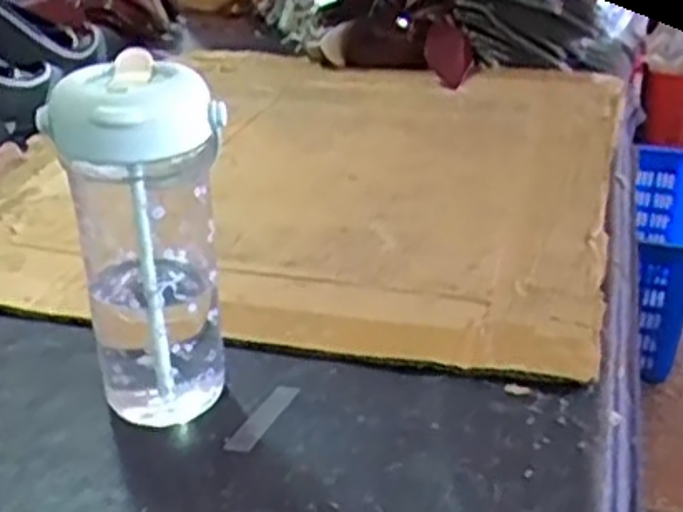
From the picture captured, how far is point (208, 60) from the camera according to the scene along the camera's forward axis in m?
1.331

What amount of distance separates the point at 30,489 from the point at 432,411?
245 millimetres

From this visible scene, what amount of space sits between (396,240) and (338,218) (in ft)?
0.205

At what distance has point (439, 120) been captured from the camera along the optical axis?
110.4 cm

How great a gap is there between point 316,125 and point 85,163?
584 mm

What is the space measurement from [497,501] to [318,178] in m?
0.502

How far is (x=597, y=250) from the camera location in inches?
30.50

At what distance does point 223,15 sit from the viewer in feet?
5.806

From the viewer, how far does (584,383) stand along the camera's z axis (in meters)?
0.615

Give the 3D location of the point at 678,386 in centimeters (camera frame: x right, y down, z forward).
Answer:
(69.5, 26.9, 196.9)

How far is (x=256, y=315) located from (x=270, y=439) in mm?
162

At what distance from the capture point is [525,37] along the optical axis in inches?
52.21

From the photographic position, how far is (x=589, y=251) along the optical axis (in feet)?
2.542

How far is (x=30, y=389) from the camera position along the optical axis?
0.643 m

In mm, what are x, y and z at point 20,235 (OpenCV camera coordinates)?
(-283, -18, 847)

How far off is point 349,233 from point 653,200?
163.2cm

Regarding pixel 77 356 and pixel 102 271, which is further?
pixel 77 356

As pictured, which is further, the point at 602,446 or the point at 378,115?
the point at 378,115

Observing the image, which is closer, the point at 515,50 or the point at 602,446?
the point at 602,446

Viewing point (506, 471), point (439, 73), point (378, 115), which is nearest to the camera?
point (506, 471)

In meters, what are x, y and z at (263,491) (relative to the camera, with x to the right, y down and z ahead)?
(-0.044, 0.132, 0.539)

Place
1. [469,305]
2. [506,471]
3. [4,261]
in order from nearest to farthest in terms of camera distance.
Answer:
[506,471] < [469,305] < [4,261]

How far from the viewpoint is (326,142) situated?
1.052 m
